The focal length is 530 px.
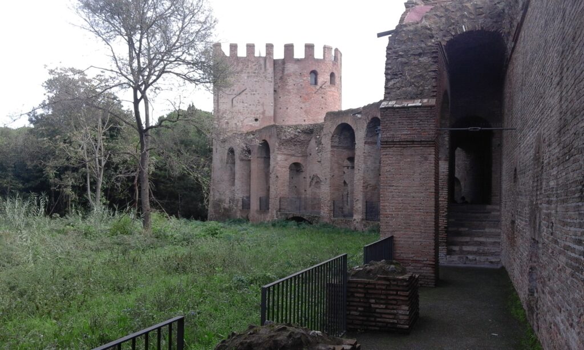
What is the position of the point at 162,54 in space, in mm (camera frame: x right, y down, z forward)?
(-4659, -4331, 19141)

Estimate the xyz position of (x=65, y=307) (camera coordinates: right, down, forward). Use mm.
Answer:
(-3523, 2066, 8305)

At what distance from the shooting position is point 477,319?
7777mm

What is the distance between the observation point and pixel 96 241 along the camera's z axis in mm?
15766

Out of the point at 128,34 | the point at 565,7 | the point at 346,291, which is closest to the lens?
the point at 565,7

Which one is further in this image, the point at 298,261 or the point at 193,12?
the point at 193,12

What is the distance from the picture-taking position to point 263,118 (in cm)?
4100

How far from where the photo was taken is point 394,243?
424 inches

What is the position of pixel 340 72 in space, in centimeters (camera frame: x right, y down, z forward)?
(384, -816, 4247)

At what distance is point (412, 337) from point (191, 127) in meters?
19.9

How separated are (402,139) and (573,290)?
6.50 metres

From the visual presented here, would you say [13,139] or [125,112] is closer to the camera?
[125,112]

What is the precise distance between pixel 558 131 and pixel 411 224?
5.41 metres

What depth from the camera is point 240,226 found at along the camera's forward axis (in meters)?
27.2

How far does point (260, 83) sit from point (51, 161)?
1628 centimetres

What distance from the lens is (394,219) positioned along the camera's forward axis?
10.7 m

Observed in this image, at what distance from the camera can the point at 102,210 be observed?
2078 cm

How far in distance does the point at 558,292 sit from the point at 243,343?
3.21 meters

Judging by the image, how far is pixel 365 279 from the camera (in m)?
7.23

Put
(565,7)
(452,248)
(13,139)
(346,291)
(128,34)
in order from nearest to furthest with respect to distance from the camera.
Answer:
1. (565,7)
2. (346,291)
3. (452,248)
4. (128,34)
5. (13,139)

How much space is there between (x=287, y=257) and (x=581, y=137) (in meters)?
9.49

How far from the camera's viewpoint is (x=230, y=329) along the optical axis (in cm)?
679

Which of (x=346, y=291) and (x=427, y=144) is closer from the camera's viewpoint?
(x=346, y=291)
